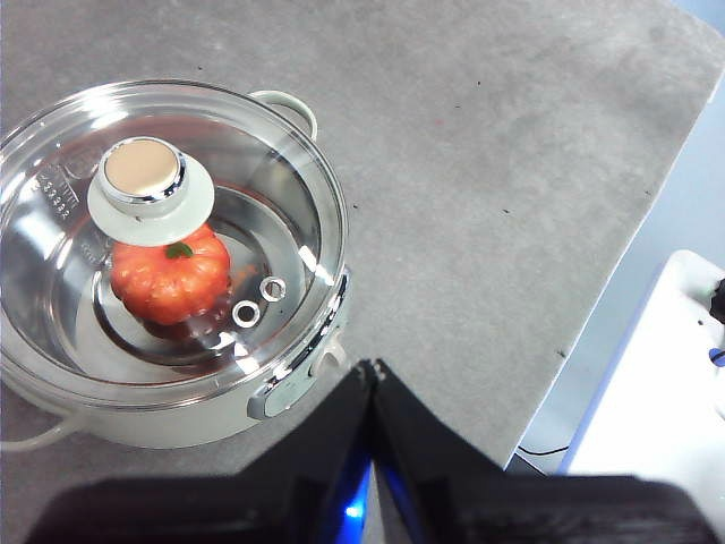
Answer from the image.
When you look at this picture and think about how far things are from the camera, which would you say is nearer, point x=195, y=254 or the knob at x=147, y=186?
knob at x=147, y=186
